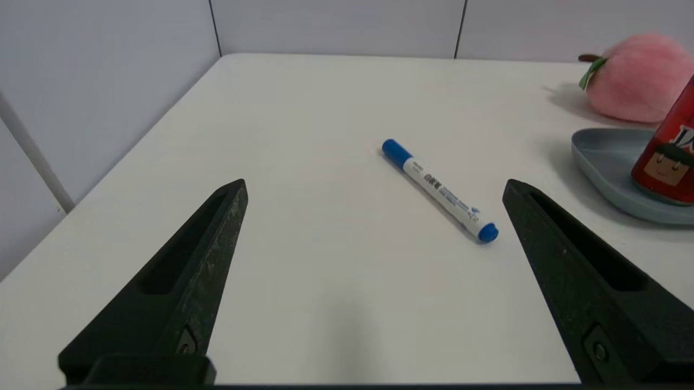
how far apart pixel (564,364) and pixel (452,367)
Give it in cm.
Approx. 6.2 cm.
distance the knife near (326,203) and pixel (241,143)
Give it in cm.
No knife visible.
Point to the can, then give the depth in cm.
(667,157), 28.7 cm
Pixel (244,234) to pixel (445,195), how far in cm?
Approx. 16.2 cm.
